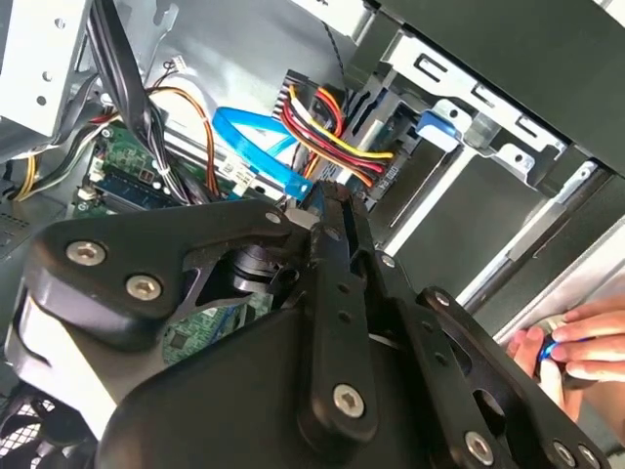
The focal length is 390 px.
Distance from the surface at (329, 308) to the surface at (516, 107)?
A: 38cm
B: 11cm
C: 25cm
D: 17cm
B: 11cm
Check which of the surface at (433, 362) and the surface at (167, 428) is farther from the camera.
A: the surface at (167, 428)
B: the surface at (433, 362)
B: the surface at (433, 362)
What's the z-distance of the surface at (215, 360) from the camera?
A: 2cm
B: 7cm
C: 12cm
D: 4cm
B: 7cm
I'd like the distance from the camera to the surface at (516, 107).
A: 14cm
B: 23cm
C: 36cm
A: 14cm
which one is more distant the surface at (258, 213) or the surface at (329, 308)
A: the surface at (258, 213)
B: the surface at (329, 308)
A: the surface at (258, 213)
How much distance separates the camera from the surface at (25, 130)?
A: 90cm
B: 20cm
C: 190cm
D: 42cm
B: 20cm
Could you work out the distance between the surface at (433, 362) and the surface at (25, 130)?
A: 44cm
B: 23cm
B: 23cm
For the log: distance between the surface at (258, 213) and the surface at (167, 428)?
A: 1cm
B: 2cm
C: 7cm
D: 3cm
C: 7cm
